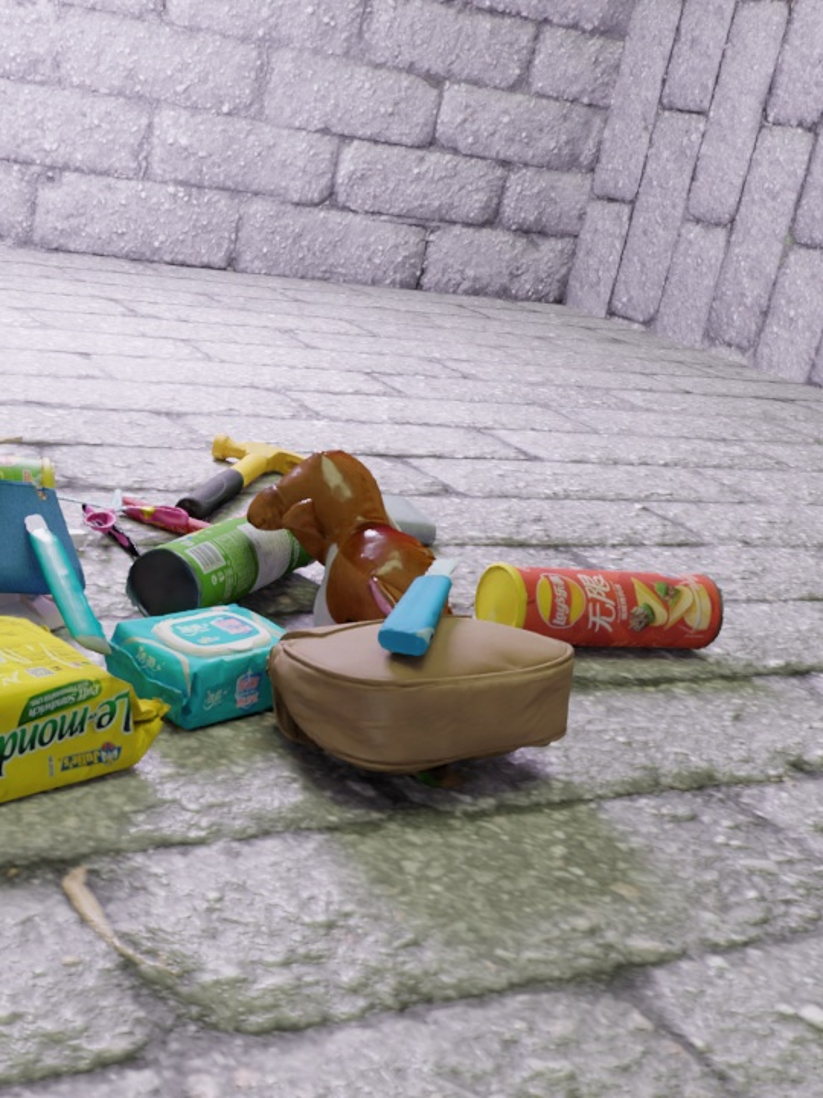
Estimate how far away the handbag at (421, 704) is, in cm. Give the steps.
Edge pixels: (274, 708), (572, 682)
Physical span across the line of sight ≈ 20.4 cm
Apparent span = √((572 − 274)² + (708 − 682)²) = 299 px
Focal length ≈ 1400 px
Depth = focal length × physical span ÷ apparent span = 1400 × 20.4 ÷ 299 = 95.5 cm
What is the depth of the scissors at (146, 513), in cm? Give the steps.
Edge pixels: (110, 499), (205, 527)
Physical span across the line of sight ≈ 9.3 cm
Apparent span = √((205 − 110)² + (527 − 499)²) = 99 px
Depth = focal length × physical span ÷ apparent span = 1400 × 9.3 ÷ 99 = 131.5 cm
